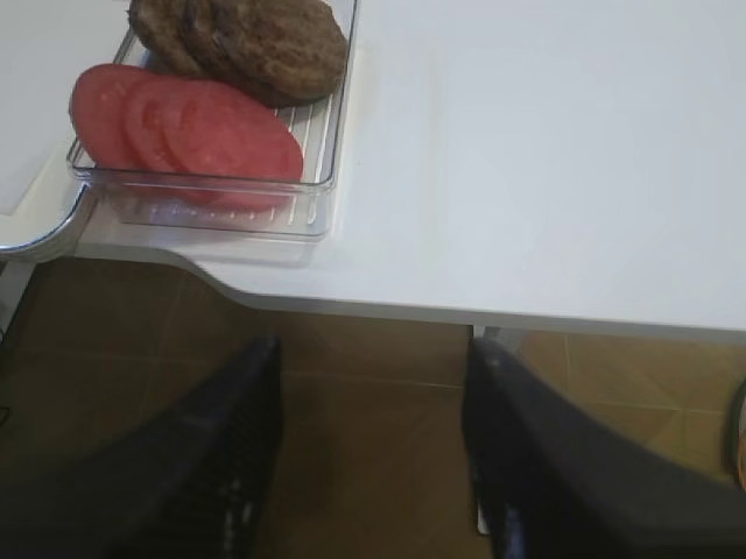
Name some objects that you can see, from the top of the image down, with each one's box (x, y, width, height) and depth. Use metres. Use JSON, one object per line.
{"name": "clear plastic tray", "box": [68, 0, 289, 238], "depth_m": 0.301}
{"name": "brown cooked patty", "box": [128, 0, 78, 77], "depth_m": 0.335}
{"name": "brown cooked patty", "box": [214, 0, 133, 99], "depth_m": 0.359}

